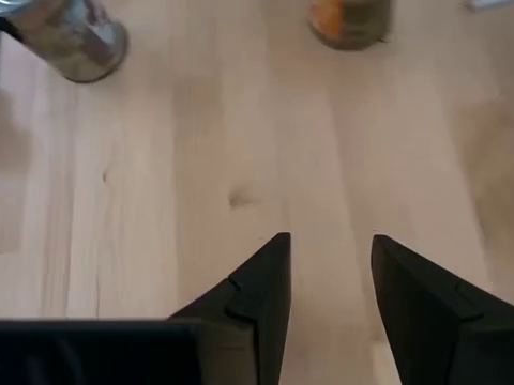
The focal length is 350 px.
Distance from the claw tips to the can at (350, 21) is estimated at 22.9 centimetres.
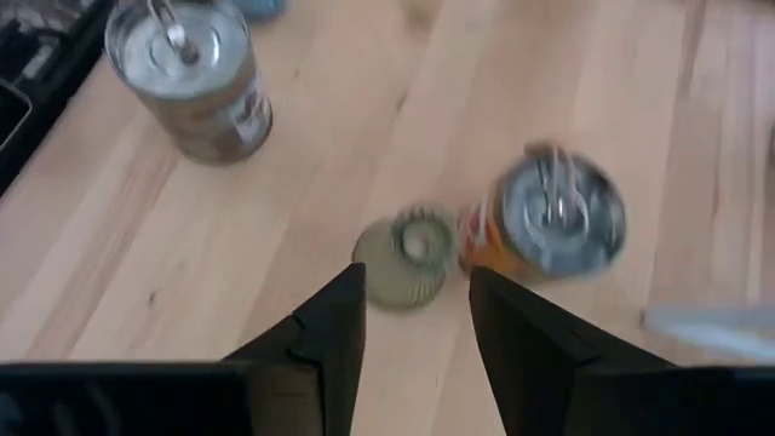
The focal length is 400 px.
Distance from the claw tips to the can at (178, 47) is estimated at 19.6 centimetres.
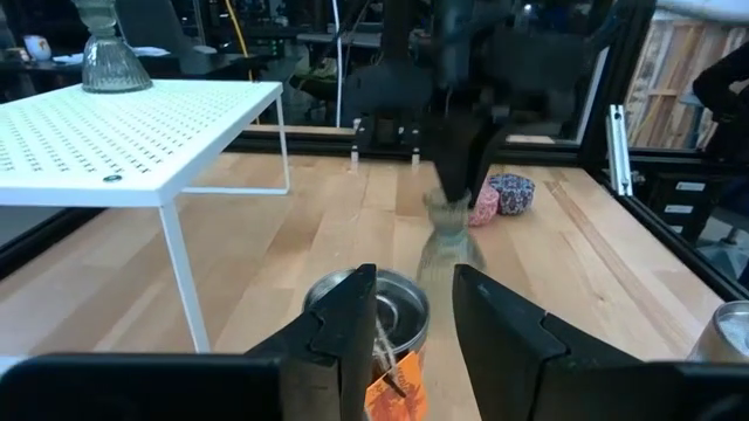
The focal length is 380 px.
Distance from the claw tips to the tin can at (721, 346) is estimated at 23.2 centimetres.
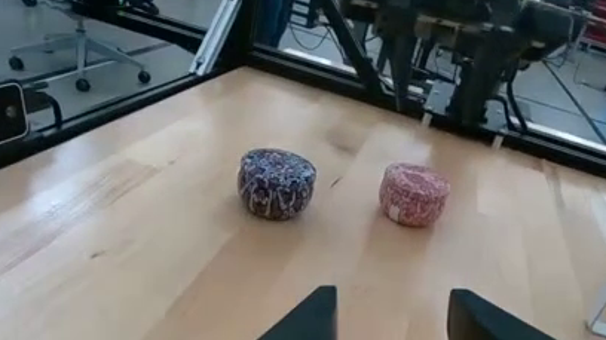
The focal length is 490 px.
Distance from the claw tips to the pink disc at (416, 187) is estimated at 31.8 centimetres.
